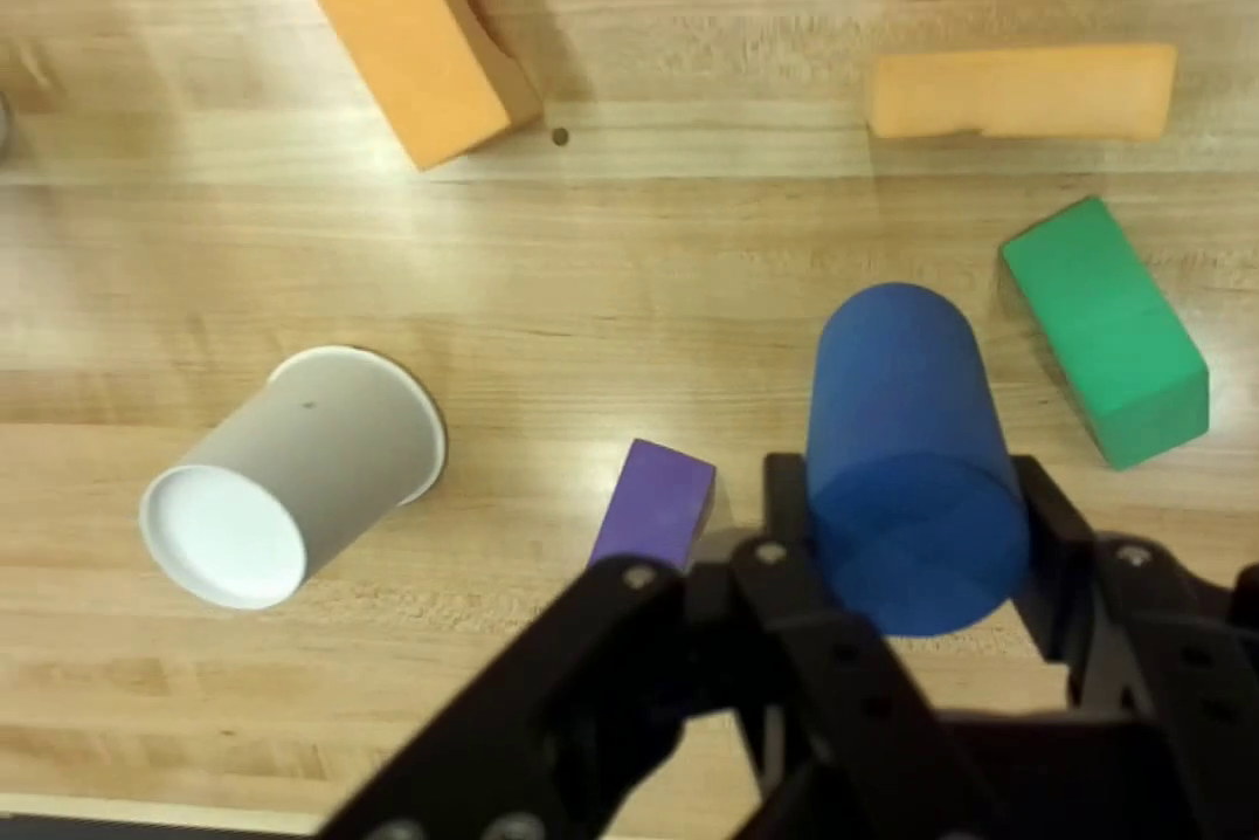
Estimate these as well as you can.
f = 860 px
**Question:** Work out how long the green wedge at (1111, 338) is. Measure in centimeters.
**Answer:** 9.7

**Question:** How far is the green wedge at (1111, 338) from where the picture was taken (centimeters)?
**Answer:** 27.9

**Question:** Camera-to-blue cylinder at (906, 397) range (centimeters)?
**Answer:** 14.6

